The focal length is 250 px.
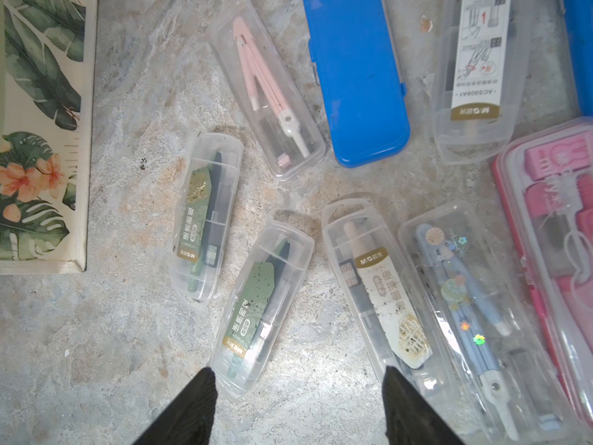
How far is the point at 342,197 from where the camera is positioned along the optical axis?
0.631 feet

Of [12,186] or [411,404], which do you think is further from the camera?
[12,186]

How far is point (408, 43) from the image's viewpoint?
18.3 cm

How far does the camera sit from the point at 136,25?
271 mm

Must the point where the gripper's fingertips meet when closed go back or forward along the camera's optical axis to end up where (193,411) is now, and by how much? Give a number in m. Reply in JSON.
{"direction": "back", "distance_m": 0.021}

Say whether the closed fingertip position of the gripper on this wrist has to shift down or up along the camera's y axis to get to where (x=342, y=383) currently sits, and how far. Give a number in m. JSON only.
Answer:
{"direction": "down", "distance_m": 0.059}

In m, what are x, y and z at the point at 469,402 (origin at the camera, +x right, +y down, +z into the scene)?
(0.112, 0.109, 0.156)

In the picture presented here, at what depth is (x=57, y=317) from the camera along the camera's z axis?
0.284m

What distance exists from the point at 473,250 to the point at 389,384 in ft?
0.389

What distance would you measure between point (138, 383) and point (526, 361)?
1.052ft

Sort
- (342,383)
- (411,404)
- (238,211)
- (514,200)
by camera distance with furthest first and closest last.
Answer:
1. (238,211)
2. (342,383)
3. (514,200)
4. (411,404)

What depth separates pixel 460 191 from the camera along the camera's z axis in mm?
167

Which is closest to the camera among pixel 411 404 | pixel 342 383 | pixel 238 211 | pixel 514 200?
pixel 411 404

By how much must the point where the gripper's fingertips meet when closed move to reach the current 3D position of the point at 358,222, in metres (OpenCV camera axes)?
(0.045, -0.055, 0.089)

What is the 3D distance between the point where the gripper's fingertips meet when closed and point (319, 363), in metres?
0.110

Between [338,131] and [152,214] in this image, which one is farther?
[152,214]

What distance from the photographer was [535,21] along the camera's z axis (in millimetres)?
161

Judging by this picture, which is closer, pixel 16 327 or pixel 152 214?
pixel 152 214

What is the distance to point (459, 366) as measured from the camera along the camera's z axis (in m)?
0.159

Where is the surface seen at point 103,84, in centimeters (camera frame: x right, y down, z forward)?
(-21.5, -14.3, 28.3)

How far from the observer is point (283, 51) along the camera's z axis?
214 mm

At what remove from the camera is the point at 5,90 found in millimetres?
244

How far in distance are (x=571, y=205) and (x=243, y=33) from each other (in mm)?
265

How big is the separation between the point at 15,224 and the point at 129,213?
10.8 centimetres

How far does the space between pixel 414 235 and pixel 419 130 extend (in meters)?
0.069

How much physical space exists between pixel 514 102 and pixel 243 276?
0.708ft

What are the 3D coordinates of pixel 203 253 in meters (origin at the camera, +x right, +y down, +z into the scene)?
(-0.085, 0.027, 0.225)
